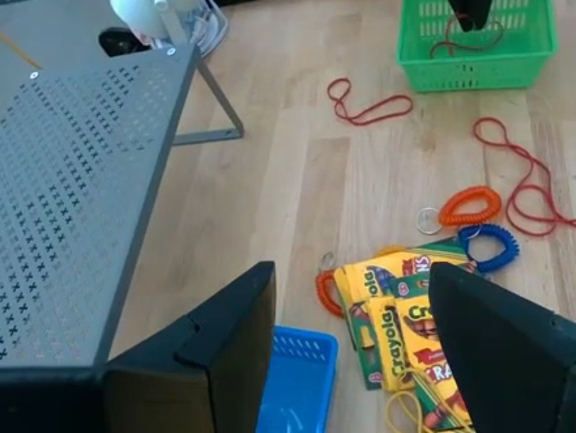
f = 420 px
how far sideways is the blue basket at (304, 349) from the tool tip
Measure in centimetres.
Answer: 1.9 left
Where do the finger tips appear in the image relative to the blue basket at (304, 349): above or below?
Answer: above
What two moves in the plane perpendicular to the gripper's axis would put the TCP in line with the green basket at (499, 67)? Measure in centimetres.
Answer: 17.4 right and 3.8 up
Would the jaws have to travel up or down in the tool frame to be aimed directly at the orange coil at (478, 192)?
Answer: down
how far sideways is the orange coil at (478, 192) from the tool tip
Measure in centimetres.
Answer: 14.3 right
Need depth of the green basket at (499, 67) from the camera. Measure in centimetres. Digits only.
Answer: 42.4
